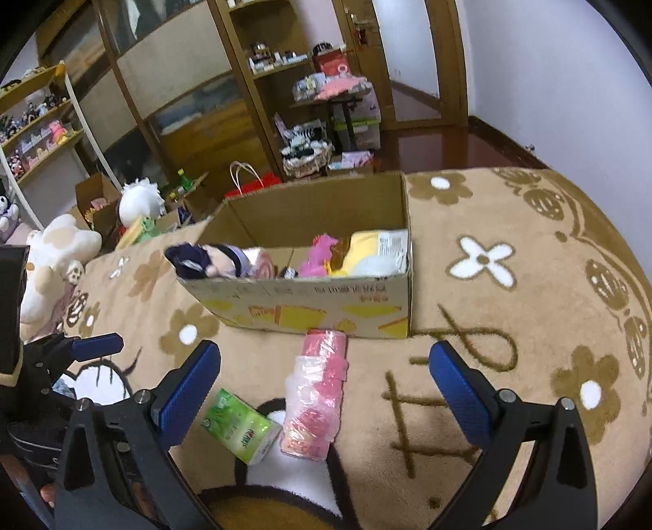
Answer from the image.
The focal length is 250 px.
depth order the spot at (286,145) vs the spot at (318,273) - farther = spot at (286,145)
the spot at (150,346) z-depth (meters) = 0.326
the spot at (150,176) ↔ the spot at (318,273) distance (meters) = 1.772
